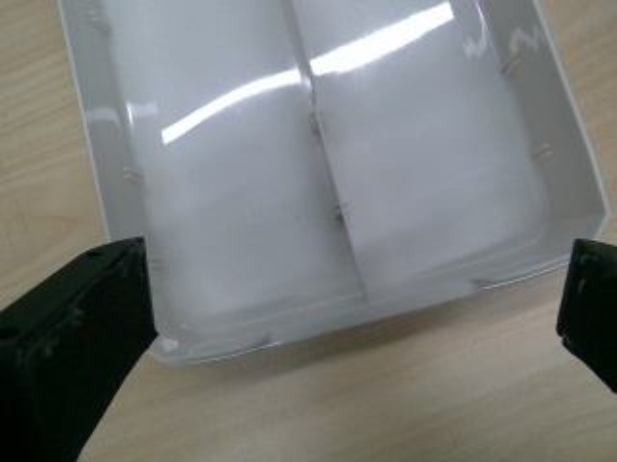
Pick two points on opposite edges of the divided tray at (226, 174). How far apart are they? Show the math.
True size ≈ 20.0 cm
Edges: (98, 188), (567, 87)
Size in pixels = sqrt((567 - 98)^2 + (188 - 87)^2) = 480 px
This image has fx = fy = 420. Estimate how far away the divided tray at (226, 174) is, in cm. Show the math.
Distance from the camera = focal length * true size / size in pixels = 420 * 20.0 / 480 = 17.5 cm
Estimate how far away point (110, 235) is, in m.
0.178
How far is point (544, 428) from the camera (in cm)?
15.9
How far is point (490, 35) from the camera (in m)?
0.174
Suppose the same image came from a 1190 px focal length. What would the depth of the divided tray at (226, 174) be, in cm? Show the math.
Distance from the camera = focal length * true size / size in pixels = 1190 * 20.0 / 480 = 49.6 cm
